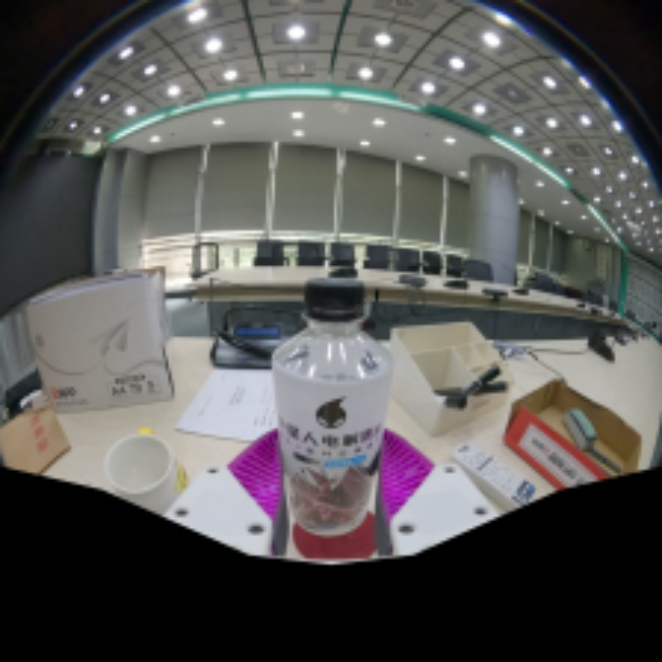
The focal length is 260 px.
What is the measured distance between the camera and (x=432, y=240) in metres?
5.512

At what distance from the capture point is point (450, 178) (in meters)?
5.082

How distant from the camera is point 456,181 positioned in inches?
201.85

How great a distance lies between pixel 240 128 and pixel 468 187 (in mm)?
5499

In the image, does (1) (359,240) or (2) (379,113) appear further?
(1) (359,240)

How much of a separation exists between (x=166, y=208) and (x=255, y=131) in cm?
226.5

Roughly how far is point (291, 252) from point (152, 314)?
463.1cm

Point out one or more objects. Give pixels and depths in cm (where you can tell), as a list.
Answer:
- bottle (332, 400)
- white table (415, 438)
- white counter (196, 441): 30.4 cm
- open cardboard box (450, 367): 44.0 cm
- orange box (577, 438)
- big white box (99, 335)

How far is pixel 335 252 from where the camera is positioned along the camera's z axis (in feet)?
16.064

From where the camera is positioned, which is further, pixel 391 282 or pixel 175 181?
pixel 175 181

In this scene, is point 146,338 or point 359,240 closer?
point 146,338

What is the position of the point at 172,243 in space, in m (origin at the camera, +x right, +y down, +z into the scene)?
(-3.149, -1.692, 4.169)

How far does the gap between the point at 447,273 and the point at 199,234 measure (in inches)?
216.59

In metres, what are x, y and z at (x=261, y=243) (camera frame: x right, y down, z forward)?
(-1.217, -1.470, 4.141)

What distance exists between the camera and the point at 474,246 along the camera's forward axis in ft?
12.999

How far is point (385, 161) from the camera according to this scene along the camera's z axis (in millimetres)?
4644

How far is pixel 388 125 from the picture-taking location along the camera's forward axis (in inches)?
119.17

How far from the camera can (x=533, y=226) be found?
6.078 meters
